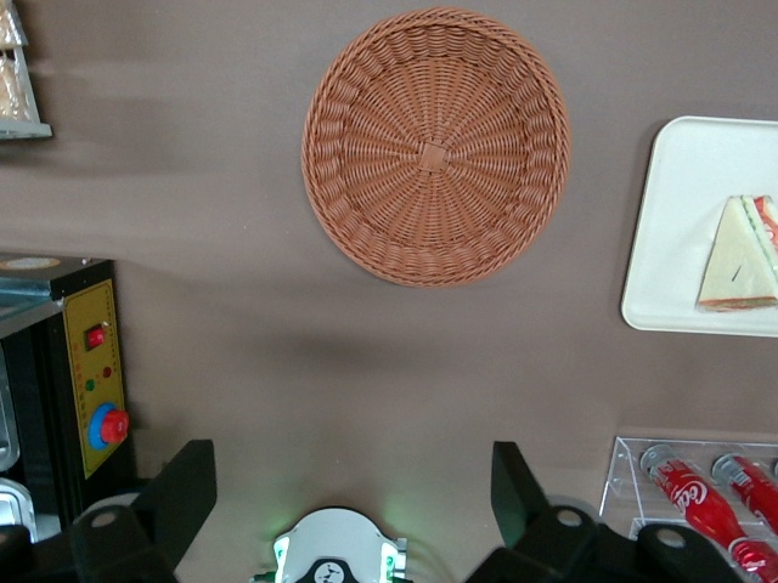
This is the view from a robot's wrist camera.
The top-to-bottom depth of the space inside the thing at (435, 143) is 46 millimeters.
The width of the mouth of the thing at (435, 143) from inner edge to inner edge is 276 millimeters.
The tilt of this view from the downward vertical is 15 deg.
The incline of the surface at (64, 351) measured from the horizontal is 79 deg.
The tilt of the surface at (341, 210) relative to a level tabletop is 52 deg.
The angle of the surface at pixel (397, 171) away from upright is 90 deg.
